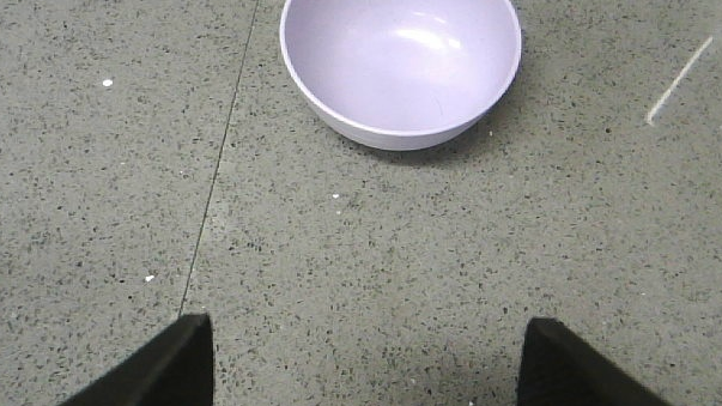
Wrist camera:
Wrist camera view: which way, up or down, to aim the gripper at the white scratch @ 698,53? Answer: Up, in its own frame.
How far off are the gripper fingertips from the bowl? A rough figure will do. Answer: I'd put it at 297mm.
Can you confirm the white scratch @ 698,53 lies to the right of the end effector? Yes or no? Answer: yes
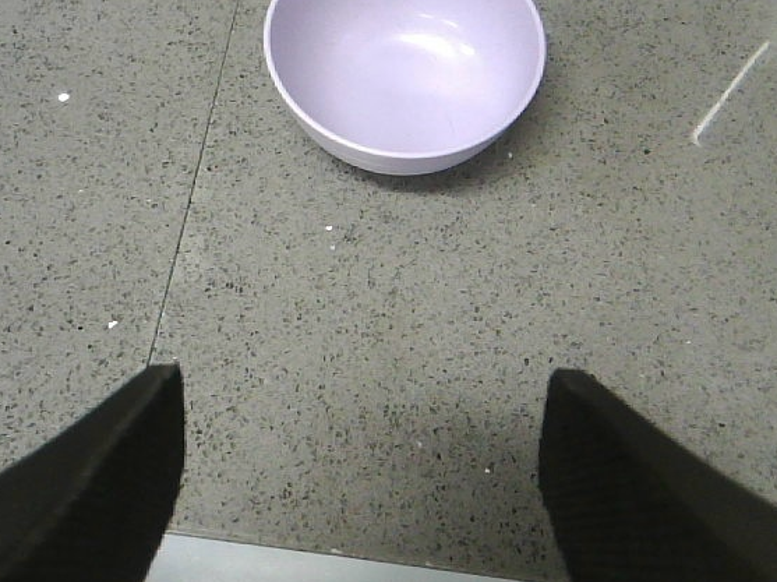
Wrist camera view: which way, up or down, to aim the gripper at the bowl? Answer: Up, in its own frame.
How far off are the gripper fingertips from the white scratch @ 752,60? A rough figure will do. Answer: I'd put it at 388mm.
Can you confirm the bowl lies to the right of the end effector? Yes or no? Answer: yes
